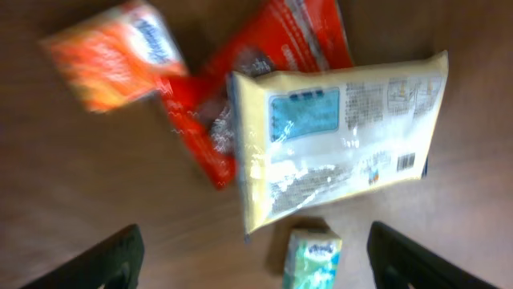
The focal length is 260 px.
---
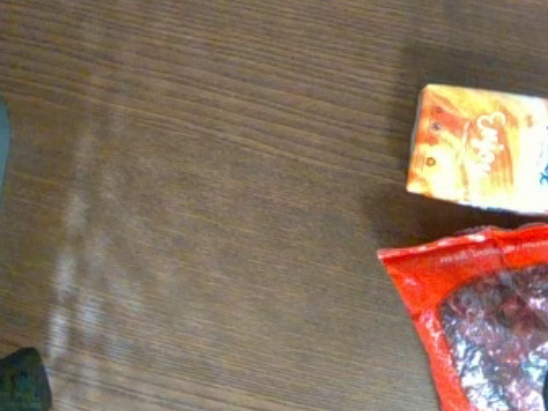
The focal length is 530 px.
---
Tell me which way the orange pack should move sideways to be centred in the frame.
Left.
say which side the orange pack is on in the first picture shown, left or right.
Left.
